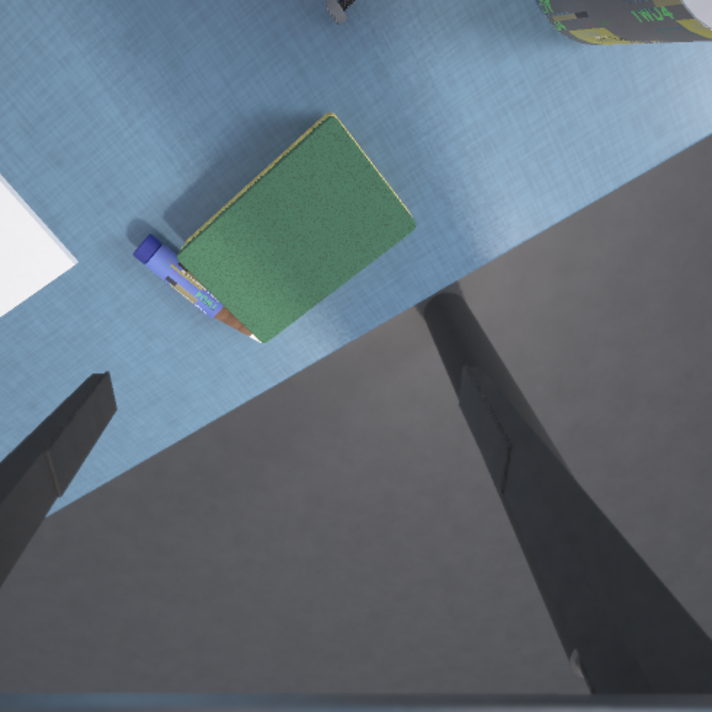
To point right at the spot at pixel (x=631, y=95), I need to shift 16.8cm right and 7.3cm up.
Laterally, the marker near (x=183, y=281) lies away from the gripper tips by 6.7cm left.
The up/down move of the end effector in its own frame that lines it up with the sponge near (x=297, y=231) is 0.8cm up.
